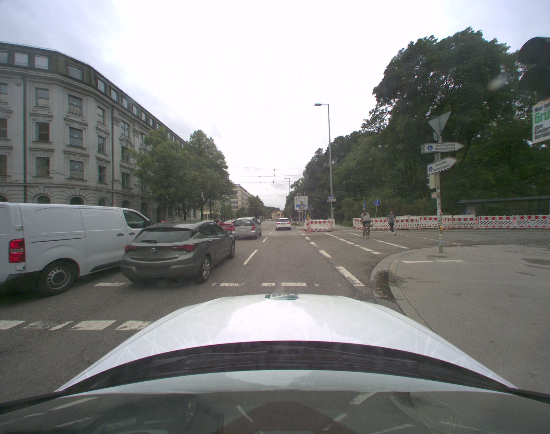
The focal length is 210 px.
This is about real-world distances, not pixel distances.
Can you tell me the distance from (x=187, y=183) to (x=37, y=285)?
27424 millimetres

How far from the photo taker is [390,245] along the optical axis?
34.3 ft

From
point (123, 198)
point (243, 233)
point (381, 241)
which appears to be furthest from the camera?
point (123, 198)

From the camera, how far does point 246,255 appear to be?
8.44m

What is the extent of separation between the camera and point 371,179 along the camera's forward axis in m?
37.9

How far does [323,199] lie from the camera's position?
40.7 meters

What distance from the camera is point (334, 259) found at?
23.7 feet

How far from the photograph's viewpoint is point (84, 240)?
15.4 feet

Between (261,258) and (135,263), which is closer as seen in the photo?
(135,263)

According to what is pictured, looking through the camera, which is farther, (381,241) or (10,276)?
(381,241)

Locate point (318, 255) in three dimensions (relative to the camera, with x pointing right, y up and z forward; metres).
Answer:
(1.57, -1.53, 8.12)

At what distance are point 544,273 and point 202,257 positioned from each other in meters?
8.16

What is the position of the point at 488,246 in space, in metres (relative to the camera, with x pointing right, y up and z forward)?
(9.35, -1.37, 9.19)

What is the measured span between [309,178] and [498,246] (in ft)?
128

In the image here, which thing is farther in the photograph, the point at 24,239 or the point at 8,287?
the point at 24,239

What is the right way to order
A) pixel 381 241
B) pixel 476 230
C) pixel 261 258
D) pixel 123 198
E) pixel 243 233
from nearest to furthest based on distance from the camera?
pixel 261 258 < pixel 381 241 < pixel 243 233 < pixel 476 230 < pixel 123 198

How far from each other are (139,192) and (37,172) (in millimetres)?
12234

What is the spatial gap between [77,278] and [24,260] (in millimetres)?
1140

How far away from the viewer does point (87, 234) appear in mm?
4771

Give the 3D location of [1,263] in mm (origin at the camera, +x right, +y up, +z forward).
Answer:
(-4480, -760, 3320)

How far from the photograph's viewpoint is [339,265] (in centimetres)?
638

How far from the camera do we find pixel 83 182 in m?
26.9

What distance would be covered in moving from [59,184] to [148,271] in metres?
32.7
